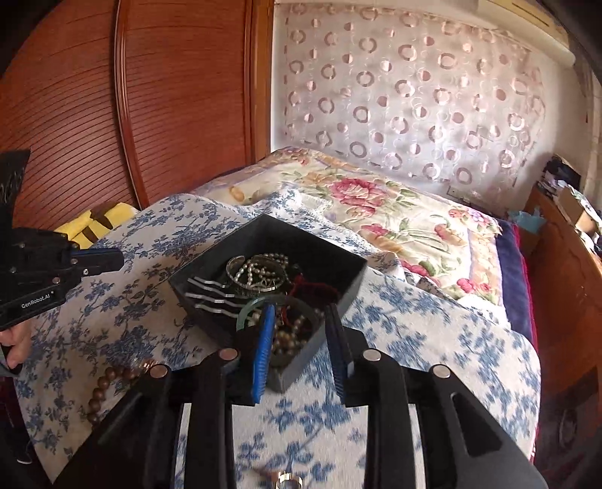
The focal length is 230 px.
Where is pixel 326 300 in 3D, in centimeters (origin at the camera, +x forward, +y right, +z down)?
(22.8, 2.6, 4.6)

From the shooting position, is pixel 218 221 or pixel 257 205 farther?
pixel 257 205

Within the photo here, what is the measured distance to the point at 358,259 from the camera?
0.201 m

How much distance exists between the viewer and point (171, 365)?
0.171 m

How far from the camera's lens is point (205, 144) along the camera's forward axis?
37.85 inches

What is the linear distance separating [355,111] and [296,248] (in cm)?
187.2

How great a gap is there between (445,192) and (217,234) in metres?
1.950

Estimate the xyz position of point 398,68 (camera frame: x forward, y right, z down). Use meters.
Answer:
(1.222, 0.757, -1.417)

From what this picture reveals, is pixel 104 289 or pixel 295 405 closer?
pixel 295 405

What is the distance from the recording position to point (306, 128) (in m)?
1.931

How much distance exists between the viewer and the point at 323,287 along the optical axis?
9.26 inches

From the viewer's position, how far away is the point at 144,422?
44 millimetres

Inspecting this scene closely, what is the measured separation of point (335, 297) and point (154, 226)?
0.307 m

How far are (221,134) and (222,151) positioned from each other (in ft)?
0.299

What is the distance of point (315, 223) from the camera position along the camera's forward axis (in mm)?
798

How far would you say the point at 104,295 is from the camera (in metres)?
0.218

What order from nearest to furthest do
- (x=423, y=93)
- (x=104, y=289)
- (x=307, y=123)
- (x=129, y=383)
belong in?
(x=129, y=383) < (x=104, y=289) < (x=423, y=93) < (x=307, y=123)

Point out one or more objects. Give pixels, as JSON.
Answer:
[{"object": "brown bead bracelet", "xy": [105, 382]}, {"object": "pearl strand", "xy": [260, 271]}, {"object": "red cord", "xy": [312, 290]}, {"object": "green bangle", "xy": [262, 300]}]
